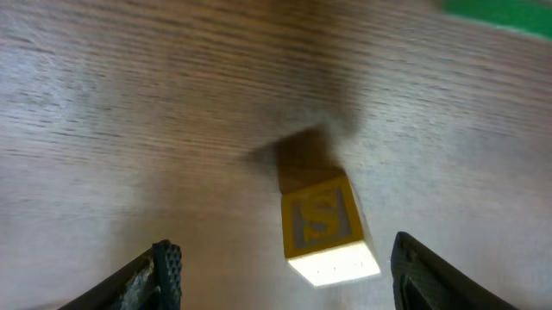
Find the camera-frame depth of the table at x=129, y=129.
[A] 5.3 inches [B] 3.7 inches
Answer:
B
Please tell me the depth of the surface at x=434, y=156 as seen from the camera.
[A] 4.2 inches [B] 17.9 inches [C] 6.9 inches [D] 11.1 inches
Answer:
A
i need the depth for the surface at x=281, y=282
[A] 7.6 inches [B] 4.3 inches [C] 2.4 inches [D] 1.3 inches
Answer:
A
